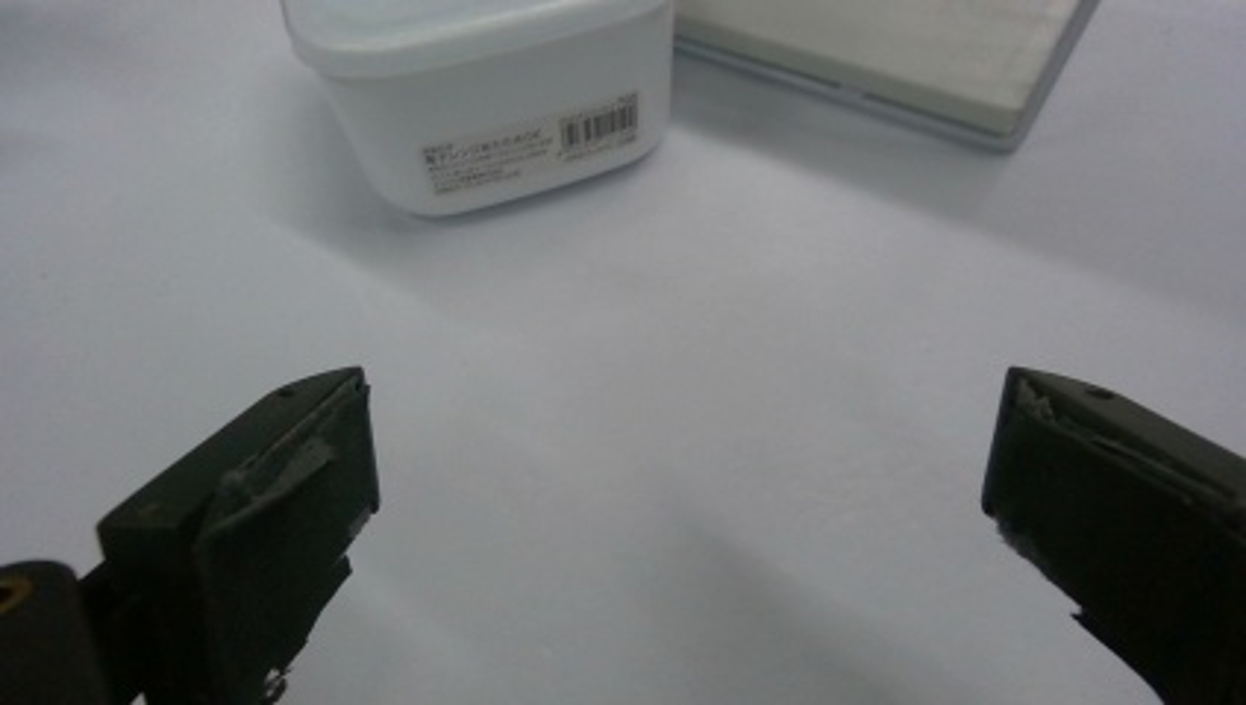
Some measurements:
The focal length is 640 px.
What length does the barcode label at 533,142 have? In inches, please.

2.7 inches

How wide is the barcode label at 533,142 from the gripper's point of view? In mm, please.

15 millimetres

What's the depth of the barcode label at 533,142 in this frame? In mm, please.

199 millimetres

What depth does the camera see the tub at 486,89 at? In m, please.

0.180 metres

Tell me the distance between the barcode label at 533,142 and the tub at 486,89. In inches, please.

0.9 inches

